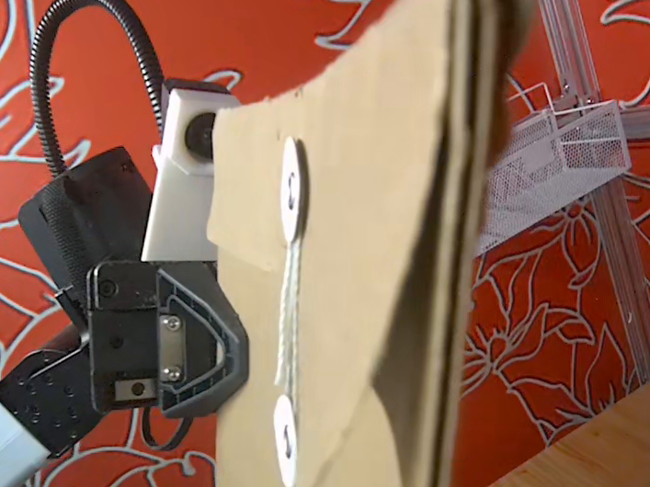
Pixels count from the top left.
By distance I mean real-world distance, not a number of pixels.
> What is the direct line distance between point (12,473) and point (68,184)?
About 201mm.
> Find the depth of point (68,184).
About 376mm.
> Give me the range from the camera to point (128,337).
About 358mm.
> Point (518,373) closer than 2100mm to the lens?
Yes.
> Checking: how far is point (12,473) from my camera right now?
About 436mm.
